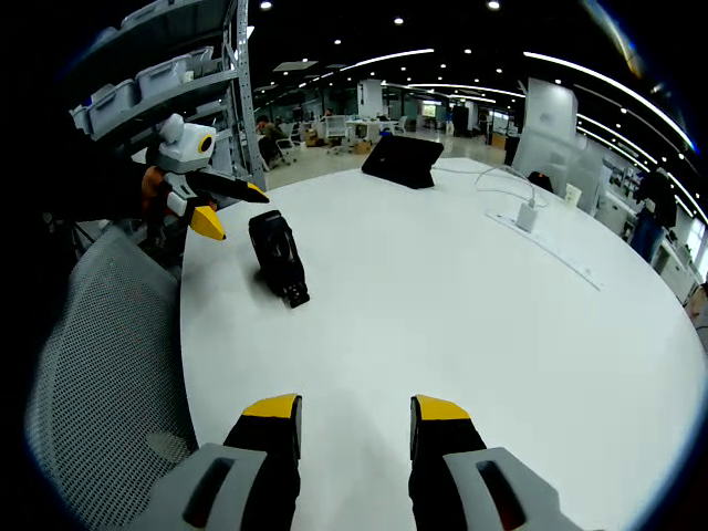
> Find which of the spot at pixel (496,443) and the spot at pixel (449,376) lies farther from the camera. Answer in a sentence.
From the camera's viewpoint, the farther of the spot at pixel (496,443) and the spot at pixel (449,376) is the spot at pixel (449,376).
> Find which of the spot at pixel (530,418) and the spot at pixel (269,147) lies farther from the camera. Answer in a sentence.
From the camera's viewpoint, the farther of the spot at pixel (530,418) and the spot at pixel (269,147) is the spot at pixel (269,147).
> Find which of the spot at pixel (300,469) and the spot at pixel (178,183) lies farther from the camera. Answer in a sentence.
From the camera's viewpoint, the farther of the spot at pixel (300,469) and the spot at pixel (178,183) is the spot at pixel (178,183).
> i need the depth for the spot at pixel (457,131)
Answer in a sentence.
The scene depth at the spot at pixel (457,131) is 4.577 metres.
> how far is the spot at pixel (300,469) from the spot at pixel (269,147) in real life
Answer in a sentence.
distance from the spot at pixel (269,147) to the spot at pixel (300,469) is roughly 4.818 metres
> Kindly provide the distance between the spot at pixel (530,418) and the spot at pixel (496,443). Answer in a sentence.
The real-world distance between the spot at pixel (530,418) and the spot at pixel (496,443) is approximately 0.042 metres.
